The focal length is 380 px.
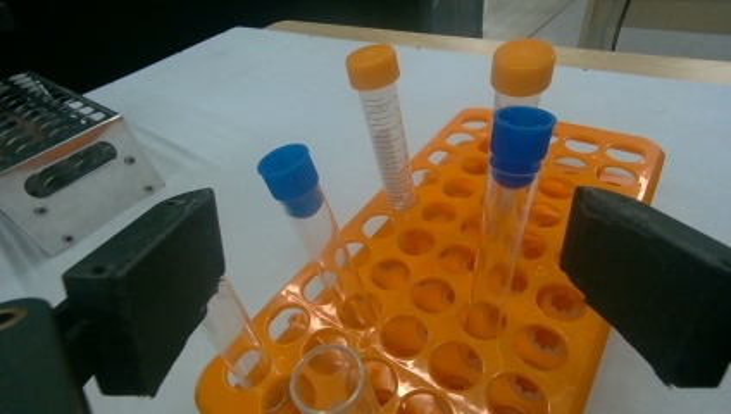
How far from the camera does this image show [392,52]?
14.9cm

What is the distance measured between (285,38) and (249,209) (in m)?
0.411

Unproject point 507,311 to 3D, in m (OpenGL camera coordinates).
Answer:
(0.058, -0.042, -0.151)

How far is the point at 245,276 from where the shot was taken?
0.813ft

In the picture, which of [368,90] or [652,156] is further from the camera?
[652,156]

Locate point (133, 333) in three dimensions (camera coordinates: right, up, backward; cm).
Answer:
(-3.8, -2.1, -6.1)

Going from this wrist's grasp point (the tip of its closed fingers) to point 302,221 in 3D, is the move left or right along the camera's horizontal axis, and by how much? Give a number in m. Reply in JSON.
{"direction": "left", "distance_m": 0.029}

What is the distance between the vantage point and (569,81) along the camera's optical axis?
372 mm

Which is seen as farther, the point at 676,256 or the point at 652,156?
the point at 652,156

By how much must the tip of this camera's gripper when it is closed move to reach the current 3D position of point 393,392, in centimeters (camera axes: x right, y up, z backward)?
(0.2, -6.0, -2.2)

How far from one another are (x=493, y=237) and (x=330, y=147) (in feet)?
0.797

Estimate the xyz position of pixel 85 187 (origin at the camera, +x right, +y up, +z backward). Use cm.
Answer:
(-21.9, 1.5, -29.1)

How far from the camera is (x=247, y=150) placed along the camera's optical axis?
36.7cm

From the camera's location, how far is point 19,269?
0.286 m

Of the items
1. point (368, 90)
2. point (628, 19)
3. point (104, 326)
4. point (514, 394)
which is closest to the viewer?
point (104, 326)

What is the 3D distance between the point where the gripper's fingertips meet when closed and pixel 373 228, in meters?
0.111

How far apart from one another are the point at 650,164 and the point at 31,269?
42.2 centimetres

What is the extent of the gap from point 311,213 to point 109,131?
258 millimetres

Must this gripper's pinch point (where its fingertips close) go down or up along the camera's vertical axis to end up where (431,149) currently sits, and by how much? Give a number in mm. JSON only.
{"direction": "up", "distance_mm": 43}

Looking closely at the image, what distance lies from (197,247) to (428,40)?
0.562 m

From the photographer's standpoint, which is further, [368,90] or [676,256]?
[368,90]

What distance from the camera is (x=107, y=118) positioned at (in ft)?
0.955

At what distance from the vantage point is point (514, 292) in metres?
0.159

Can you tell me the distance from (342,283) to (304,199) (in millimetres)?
49

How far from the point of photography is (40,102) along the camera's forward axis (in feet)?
1.094

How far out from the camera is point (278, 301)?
0.170 m

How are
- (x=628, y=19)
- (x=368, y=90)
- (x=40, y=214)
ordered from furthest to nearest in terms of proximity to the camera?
(x=628, y=19) → (x=40, y=214) → (x=368, y=90)
